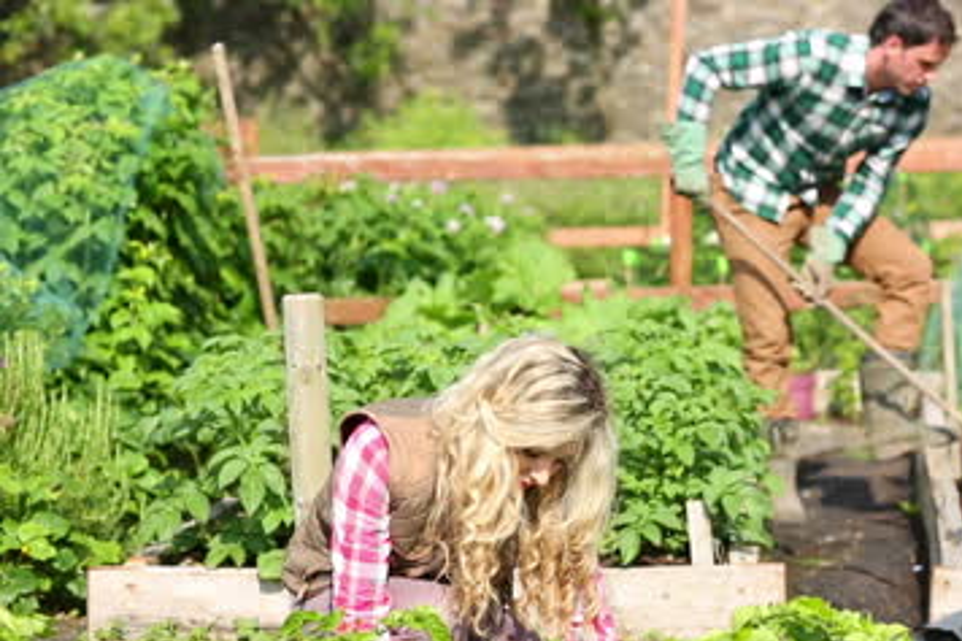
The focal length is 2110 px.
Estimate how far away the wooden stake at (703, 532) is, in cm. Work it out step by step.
Endpoints: (697, 499), (703, 566)
Physical size ≈ 16.8 cm
Size in pixels = sqrt((703 - 697)^2 + (566 - 499)^2) = 67 px
Distance from the camera = focal length * physical size / size in pixels = 2110 * 16.8 / 67 = 529.1 cm
